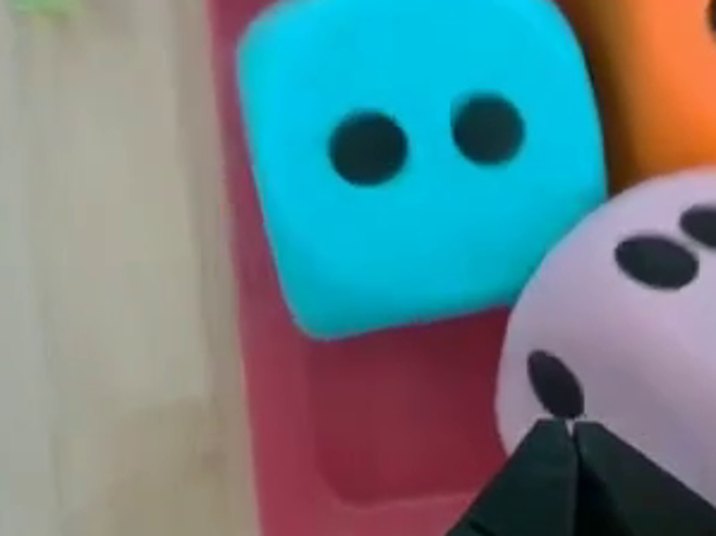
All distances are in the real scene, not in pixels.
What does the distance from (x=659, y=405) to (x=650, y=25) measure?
72 mm

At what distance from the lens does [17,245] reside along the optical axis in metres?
0.256

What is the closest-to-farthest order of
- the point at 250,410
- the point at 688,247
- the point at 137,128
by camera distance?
the point at 688,247 → the point at 250,410 → the point at 137,128

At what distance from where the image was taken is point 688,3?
14.2 centimetres

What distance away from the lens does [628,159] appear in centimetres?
15.1

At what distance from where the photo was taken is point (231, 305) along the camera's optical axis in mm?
255

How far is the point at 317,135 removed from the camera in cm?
13.7

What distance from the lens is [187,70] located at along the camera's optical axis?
0.858ft

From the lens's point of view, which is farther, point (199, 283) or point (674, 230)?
point (199, 283)

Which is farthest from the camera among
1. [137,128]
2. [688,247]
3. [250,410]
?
[137,128]

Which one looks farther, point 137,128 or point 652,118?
point 137,128

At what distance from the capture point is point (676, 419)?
0.391ft

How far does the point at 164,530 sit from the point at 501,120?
0.572 ft

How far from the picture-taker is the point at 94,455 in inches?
9.84

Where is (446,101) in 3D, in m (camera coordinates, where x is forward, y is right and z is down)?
(0.139, 0.016, -0.029)

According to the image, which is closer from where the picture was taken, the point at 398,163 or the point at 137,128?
the point at 398,163

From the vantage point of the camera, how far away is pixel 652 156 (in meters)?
0.147

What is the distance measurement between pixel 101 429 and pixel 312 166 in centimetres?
14.9

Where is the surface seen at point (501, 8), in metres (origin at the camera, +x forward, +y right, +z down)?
(0.142, 0.026, -0.047)

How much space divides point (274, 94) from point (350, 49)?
15mm

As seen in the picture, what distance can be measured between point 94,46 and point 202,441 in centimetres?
12.6

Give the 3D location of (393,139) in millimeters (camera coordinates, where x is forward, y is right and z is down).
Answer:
(137, 7, -22)
